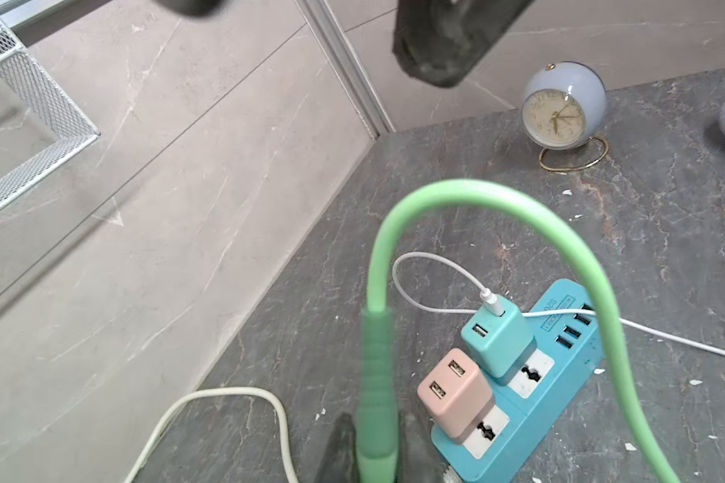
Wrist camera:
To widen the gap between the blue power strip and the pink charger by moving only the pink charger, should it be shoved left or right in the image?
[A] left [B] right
A
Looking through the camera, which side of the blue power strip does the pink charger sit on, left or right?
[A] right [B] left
B
